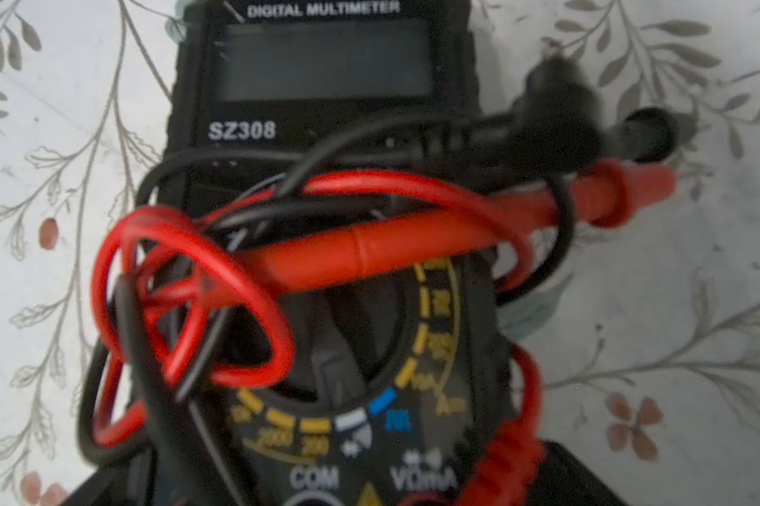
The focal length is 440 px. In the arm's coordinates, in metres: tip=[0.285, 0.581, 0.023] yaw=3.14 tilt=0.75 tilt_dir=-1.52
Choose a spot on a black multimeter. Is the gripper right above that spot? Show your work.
Black multimeter: pixel (315, 56)
Going straight down, the gripper lands at: (351, 468)
Offset right in the image ~ -0.008 m
Offset up in the image ~ 0.082 m
Image right, in the arm's axes = (cos(yaw), sin(yaw)) = (cos(3.14), sin(3.14)) = (-1.000, 0.002)
Image up, in the arm's axes = (-sin(yaw), cos(yaw)) = (-0.002, -1.000)
Move = offset right * image right + offset up * image up = -0.008 * (-1.000, 0.002) + 0.082 * (-0.002, -1.000) = (0.008, -0.082) m
Target = tip + move = (0.285, 0.581) + (0.008, -0.082) = (0.293, 0.499) m
Distance to move = sqrt(0.008**2 + (-0.082)**2) = 0.082 m
Lined up (within 0.02 m)? 0.082 >= 0.02, so no
